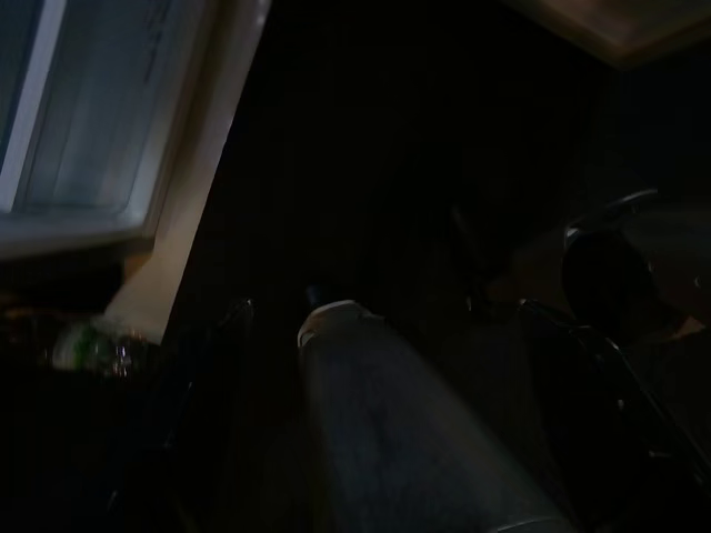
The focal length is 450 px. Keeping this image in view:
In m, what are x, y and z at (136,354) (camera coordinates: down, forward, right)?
(0.113, 0.575, -0.285)

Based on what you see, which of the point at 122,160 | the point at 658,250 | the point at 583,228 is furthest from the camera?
the point at 122,160

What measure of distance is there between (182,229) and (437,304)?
0.35m

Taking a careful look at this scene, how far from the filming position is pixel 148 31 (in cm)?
41.6

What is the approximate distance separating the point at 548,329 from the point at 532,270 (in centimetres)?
38.1

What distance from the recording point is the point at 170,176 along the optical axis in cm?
56.7

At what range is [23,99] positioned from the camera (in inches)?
10.85

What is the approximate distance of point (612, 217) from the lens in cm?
34.1

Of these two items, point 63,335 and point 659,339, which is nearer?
point 659,339

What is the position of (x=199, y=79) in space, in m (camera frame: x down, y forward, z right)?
(-0.233, 0.564, -0.200)

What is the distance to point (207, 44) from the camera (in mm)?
559

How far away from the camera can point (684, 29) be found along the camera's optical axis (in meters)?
0.53

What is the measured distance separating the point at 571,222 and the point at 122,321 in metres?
0.54

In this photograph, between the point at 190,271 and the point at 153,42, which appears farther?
the point at 190,271

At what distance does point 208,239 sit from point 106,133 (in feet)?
0.68

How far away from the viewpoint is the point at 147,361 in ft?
1.94

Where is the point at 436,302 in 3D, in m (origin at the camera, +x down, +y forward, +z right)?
(0.051, 0.634, 0.107)

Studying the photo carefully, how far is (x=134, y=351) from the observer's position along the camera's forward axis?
0.57m

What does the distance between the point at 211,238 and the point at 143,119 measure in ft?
0.57

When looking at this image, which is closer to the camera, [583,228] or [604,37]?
[583,228]

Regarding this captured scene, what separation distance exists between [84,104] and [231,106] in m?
0.24

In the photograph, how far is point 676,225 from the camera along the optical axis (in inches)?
11.90

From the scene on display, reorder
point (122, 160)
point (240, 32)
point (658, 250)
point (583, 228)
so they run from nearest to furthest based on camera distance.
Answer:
point (658, 250)
point (583, 228)
point (122, 160)
point (240, 32)
